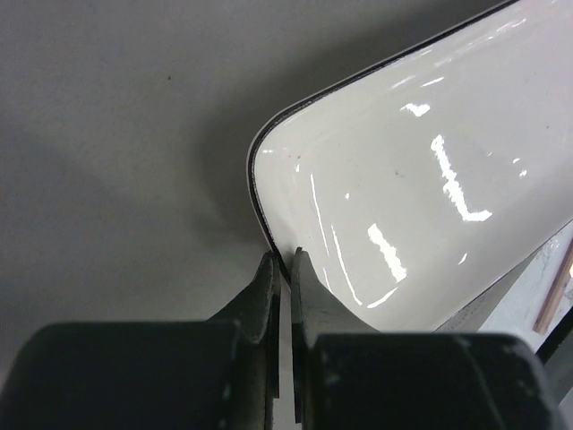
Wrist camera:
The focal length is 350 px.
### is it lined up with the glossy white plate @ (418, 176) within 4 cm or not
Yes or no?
no

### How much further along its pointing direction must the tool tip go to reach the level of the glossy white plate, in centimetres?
5.8

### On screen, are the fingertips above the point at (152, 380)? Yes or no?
yes

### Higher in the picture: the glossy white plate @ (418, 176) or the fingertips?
the glossy white plate @ (418, 176)

